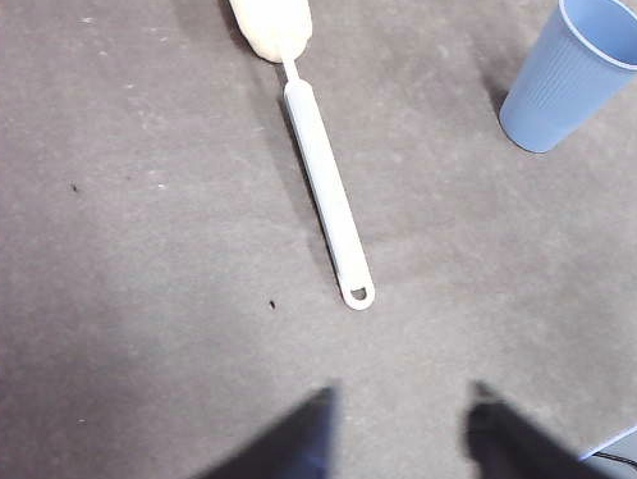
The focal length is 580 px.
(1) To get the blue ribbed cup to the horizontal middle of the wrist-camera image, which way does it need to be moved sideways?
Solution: Left
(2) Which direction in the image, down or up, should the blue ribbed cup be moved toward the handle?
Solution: Down
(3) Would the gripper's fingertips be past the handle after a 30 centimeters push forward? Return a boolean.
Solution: True
